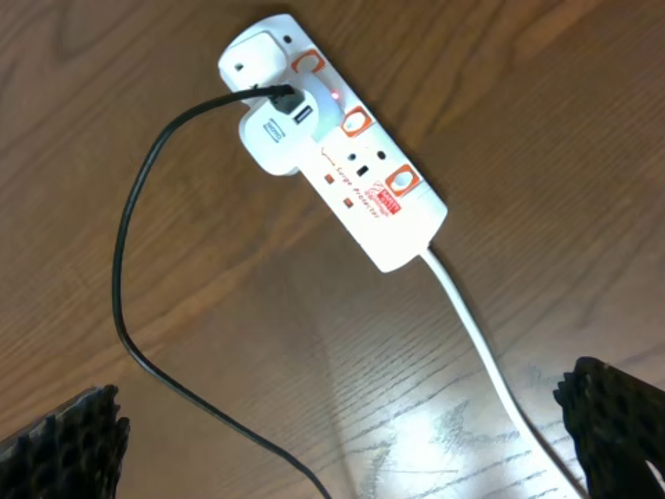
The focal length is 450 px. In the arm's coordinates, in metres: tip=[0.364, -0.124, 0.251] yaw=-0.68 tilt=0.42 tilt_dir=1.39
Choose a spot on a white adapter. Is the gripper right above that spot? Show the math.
White adapter: at (311, 132)
Going straight down, the gripper lands at: (395, 272)
Gap right in the image ≈ -0.054 m
Gap up in the image ≈ 0.097 m
Image right, in the arm's axes = (cos(yaw), sin(yaw)) = (cos(-0.68), sin(-0.68)) = (0.778, -0.629)
Image up, in the arm's axes = (-sin(yaw), cos(yaw)) = (0.629, 0.778)
Move = gap right × image right + gap up × image up = -0.054 × (0.778, -0.629) + 0.097 × (0.629, 0.778) = (0.019, 0.109) m
Goal = tip + move = (0.364, -0.124) + (0.019, 0.109) = (0.383, -0.015) m
Distance to move = √(0.019² + 0.109²) = 0.111 m
Lined up (within 0.02 m)? 0.111 ≥ 0.02, so no
